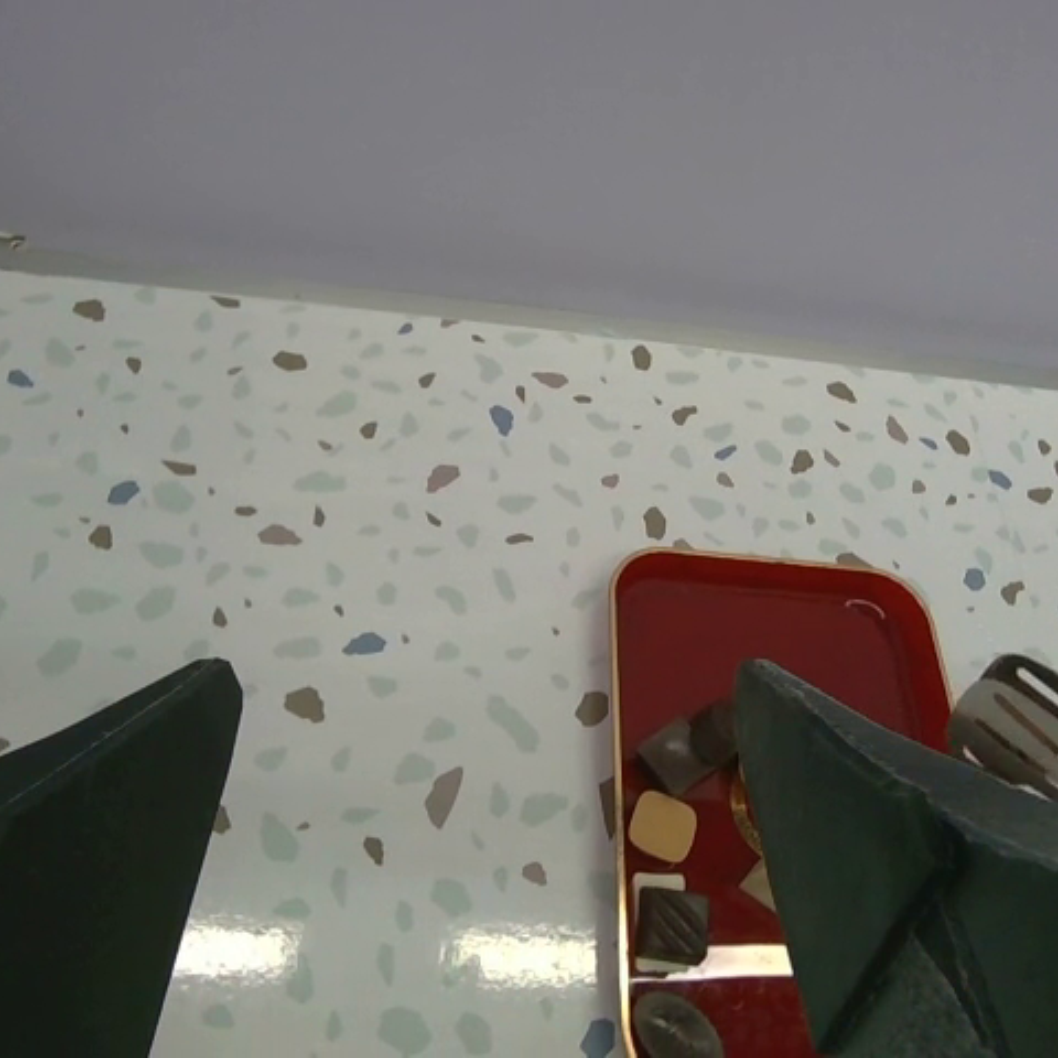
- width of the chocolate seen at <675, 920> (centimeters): 2.7
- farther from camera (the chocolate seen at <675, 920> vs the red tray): red tray
